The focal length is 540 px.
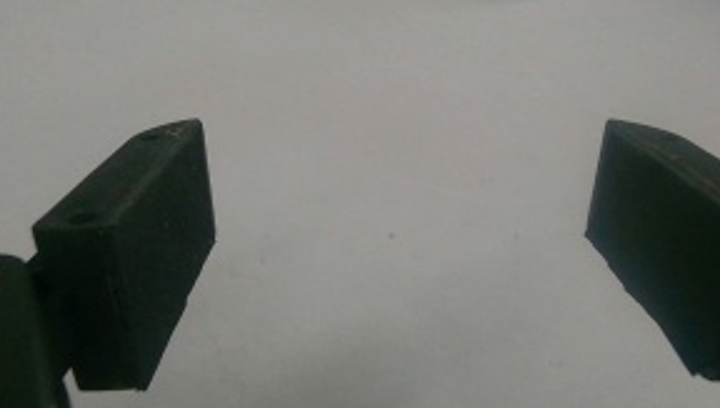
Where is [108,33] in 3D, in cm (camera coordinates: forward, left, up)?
(24.2, 11.2, 7.6)

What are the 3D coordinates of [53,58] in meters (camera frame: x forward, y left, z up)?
(0.226, 0.127, 0.060)

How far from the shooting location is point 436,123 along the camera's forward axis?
22.4 cm

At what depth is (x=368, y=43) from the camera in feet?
0.85

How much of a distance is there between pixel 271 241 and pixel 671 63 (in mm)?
237

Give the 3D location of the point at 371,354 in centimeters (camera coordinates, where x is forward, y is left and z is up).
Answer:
(15.1, -0.3, -4.1)

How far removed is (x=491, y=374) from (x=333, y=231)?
0.07 m

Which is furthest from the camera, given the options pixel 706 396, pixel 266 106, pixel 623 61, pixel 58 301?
pixel 623 61

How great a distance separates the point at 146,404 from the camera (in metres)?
0.14

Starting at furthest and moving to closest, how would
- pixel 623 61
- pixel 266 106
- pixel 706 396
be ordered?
pixel 623 61 → pixel 266 106 → pixel 706 396

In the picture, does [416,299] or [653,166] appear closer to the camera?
[653,166]

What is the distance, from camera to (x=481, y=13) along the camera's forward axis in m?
0.29

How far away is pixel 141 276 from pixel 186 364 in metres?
0.07

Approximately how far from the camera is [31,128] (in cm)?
19.6

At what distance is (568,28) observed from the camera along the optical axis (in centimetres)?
29.3

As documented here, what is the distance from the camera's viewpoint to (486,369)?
151 mm

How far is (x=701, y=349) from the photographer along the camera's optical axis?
0.08 metres

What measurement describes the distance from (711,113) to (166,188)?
0.850 ft

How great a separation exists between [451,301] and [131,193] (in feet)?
0.36

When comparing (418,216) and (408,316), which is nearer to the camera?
(408,316)

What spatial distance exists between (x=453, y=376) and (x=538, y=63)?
0.575 ft

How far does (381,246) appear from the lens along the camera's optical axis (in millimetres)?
176

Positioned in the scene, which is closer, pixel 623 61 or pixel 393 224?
pixel 393 224
